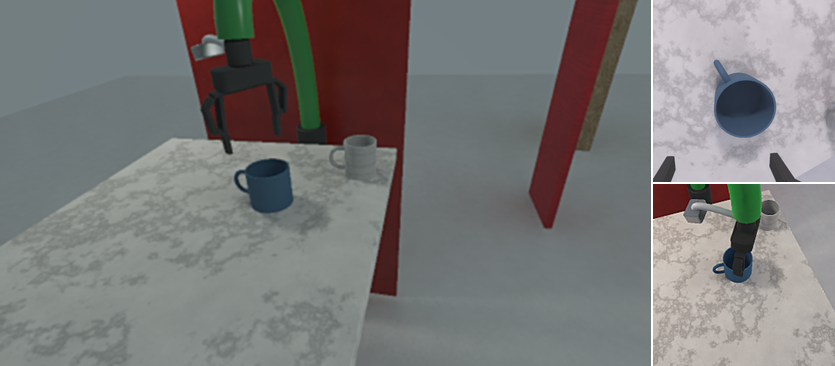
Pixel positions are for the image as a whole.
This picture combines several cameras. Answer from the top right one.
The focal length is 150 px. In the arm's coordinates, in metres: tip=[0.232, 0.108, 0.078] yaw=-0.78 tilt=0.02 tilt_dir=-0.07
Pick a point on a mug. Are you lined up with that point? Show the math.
Mug: at (743, 104)
Going straight down, the gripper lands at: (720, 110)
Error right in the image ≈ 0.045 m
Error up in the image ≈ 0.013 m
Image right, in the arm's axes = (cos(yaw), sin(yaw)) = (cos(-0.78), sin(-0.78)) = (0.711, -0.703)
Image up, in the arm's axes = (-sin(yaw), cos(yaw)) = (0.703, 0.711)
Move = error right × image right + error up × image up = 0.045 × (0.711, -0.703) + 0.013 × (0.703, 0.711) = (0.041, -0.022) m
New position = tip + move = (0.232, 0.108) + (0.041, -0.022) = (0.273, 0.086) m
Distance to move = √(0.041² + (-0.022)²) = 0.047 m
Lined up (within 0.02 m)? 0.047 ≥ 0.02, so no
